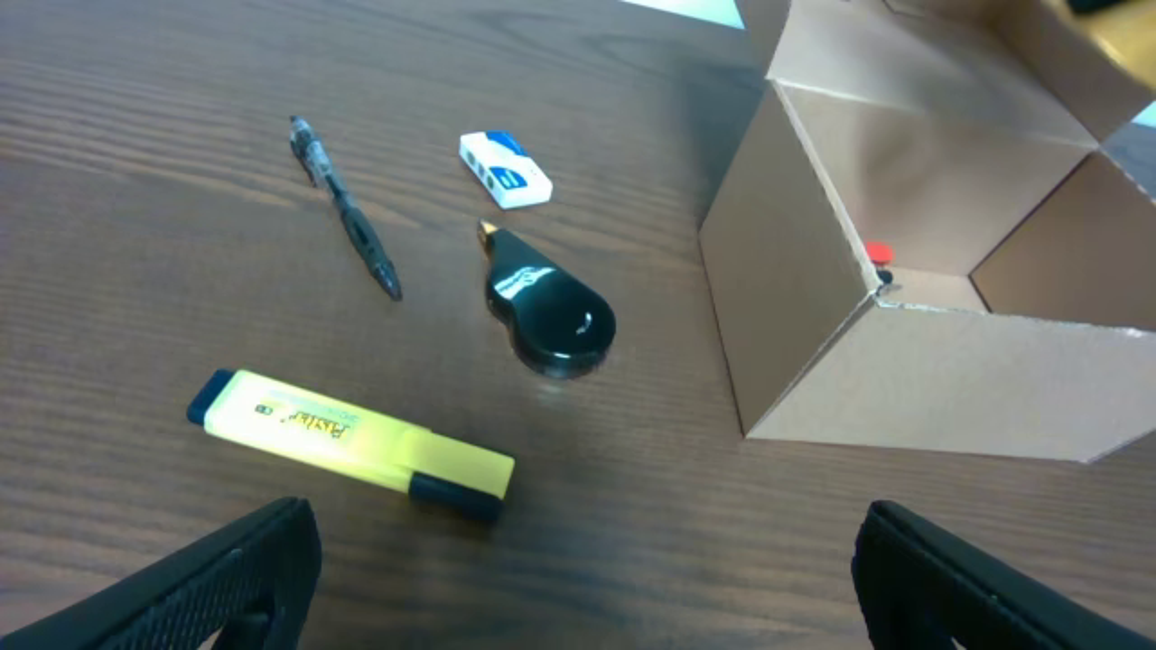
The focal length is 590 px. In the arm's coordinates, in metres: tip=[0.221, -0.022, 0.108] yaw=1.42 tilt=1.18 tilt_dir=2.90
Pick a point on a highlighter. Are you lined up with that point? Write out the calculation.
Highlighter: pixel (250, 408)
Where the gripper would land, going straight down: below the image
Gap right in the image ≈ -0.096 m
Gap up in the image ≈ 0.075 m
Image right, in the arm's axes = (cos(yaw), sin(yaw)) = (cos(1.42), sin(1.42)) = (0.150, 0.989)
Image up, in the arm's axes = (-sin(yaw), cos(yaw)) = (-0.989, 0.150)
Move = gap right · image right + gap up · image up = -0.096 · (0.150, 0.989) + 0.075 · (-0.989, 0.150) = (-0.089, -0.084) m
Goal = tip + move = (0.221, -0.022) + (-0.089, -0.084) = (0.132, -0.106) m
Length of the move = √((-0.089)² + (-0.084)²) = 0.122 m
Lined up (within 0.02 m)? 0.122 ≥ 0.02, so no
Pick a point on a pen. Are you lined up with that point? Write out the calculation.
Pen: pixel (307, 147)
Where the gripper would land, going straight down: below the image
Gap right in the image ≈ -0.125 m
Gap up in the image ≈ 0.234 m
Image right, in the arm's axes = (cos(yaw), sin(yaw)) = (cos(1.42), sin(1.42)) = (0.150, 0.989)
Image up, in the arm's axes = (-sin(yaw), cos(yaw)) = (-0.989, 0.150)
Move = gap right · image right + gap up · image up = -0.125 · (0.150, 0.989) + 0.234 · (-0.989, 0.150) = (-0.250, -0.089) m
Goal = tip + move = (0.221, -0.022) + (-0.250, -0.089) = (-0.029, -0.111) m
Length of the move = √((-0.250)² + (-0.089)²) = 0.265 m
Lined up (within 0.02 m)? 0.265 ≥ 0.02, so no
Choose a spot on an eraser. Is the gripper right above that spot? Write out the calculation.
Eraser: pixel (508, 172)
Where the gripper would land, going straight down: below the image
Gap right in the image ≈ -0.019 m
Gap up in the image ≈ 0.233 m
Image right, in the arm's axes = (cos(yaw), sin(yaw)) = (cos(1.42), sin(1.42)) = (0.150, 0.989)
Image up, in the arm's axes = (-sin(yaw), cos(yaw)) = (-0.989, 0.150)
Move = gap right · image right + gap up · image up = -0.019 · (0.150, 0.989) + 0.233 · (-0.989, 0.150) = (-0.233, 0.016) m
Goal = tip + move = (0.221, -0.022) + (-0.233, 0.016) = (-0.012, -0.006) m
Length of the move = √((-0.233)² + 0.016²) = 0.234 m
Lined up (within 0.02 m)? 0.234 ≥ 0.02, so no
